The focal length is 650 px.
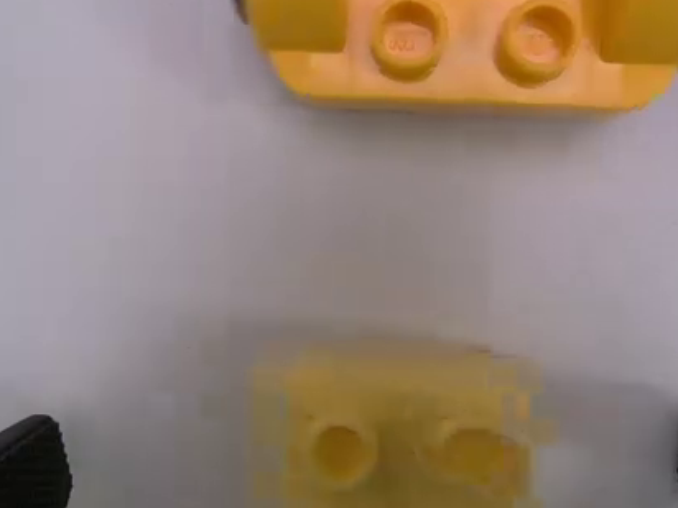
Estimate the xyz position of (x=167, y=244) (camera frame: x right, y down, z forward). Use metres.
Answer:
(-0.027, -0.002, 0.104)

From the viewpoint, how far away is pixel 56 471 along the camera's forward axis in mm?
97

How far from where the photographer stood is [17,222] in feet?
0.35

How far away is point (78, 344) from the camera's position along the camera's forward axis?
0.11 meters

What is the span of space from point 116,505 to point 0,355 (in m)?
0.03

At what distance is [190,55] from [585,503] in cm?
9.4

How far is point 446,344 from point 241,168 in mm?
43

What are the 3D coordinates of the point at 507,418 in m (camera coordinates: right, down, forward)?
(0.021, 0.021, 0.081)

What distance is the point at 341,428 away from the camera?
0.08 m

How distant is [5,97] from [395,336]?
7.4 cm

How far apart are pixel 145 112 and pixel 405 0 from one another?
0.162ft

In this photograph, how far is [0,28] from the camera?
0.10m

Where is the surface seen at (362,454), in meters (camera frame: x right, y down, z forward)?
(0.003, 0.025, 0.082)

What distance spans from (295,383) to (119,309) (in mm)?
38

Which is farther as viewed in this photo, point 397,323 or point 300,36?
point 397,323

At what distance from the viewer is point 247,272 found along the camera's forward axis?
0.10m

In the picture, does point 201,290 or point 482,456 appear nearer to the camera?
point 482,456

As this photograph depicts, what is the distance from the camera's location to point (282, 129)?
0.10 meters

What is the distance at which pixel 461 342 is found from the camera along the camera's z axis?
101 mm

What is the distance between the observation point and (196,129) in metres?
0.10
